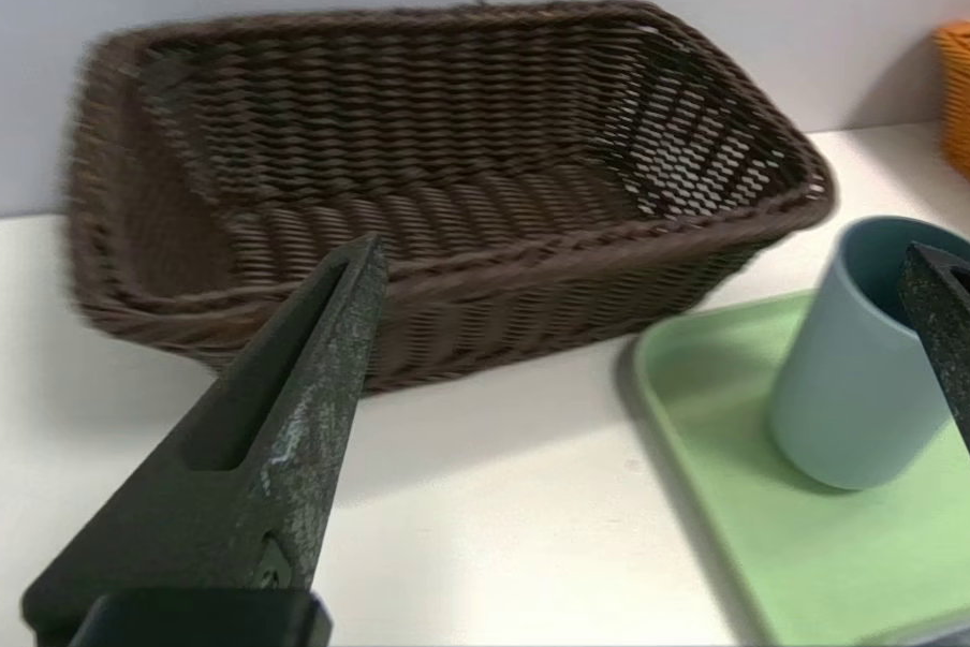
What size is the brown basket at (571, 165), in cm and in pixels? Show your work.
Real size ≈ 29.1 cm
Edges: (69, 213), (831, 181)
Size in the image = sqrt((831 - 69)^2 + (213 - 181)^2) = 763 px
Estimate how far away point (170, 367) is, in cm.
31.1
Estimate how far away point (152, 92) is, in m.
0.309
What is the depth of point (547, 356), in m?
0.341
